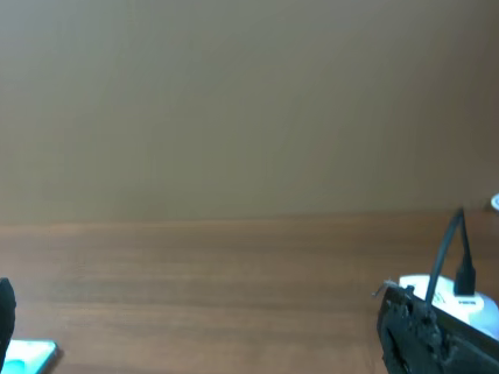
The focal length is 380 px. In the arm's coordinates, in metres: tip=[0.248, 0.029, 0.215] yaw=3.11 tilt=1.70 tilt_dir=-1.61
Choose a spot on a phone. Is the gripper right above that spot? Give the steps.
Phone: pixel (29, 353)
Spot straight below the gripper: below the image
Offset right in the image ≈ -0.206 m
Offset up in the image ≈ 0.233 m
Image right, in the arm's axes = (cos(yaw), sin(yaw)) = (cos(3.11), sin(3.11)) = (-1.000, 0.032)
Image up, in the arm's axes = (-sin(yaw), cos(yaw)) = (-0.032, -1.000)
Move = offset right · image right + offset up · image up = -0.206 · (-1.000, 0.032) + 0.233 · (-0.032, -1.000) = (0.199, -0.240) m
New position = tip + move = (0.248, 0.029) + (0.199, -0.240) = (0.447, -0.211) m
Distance to move = √(0.199² + (-0.240)²) = 0.312 m
Lined up (within 0.02 m)? 0.312 ≥ 0.02, so no
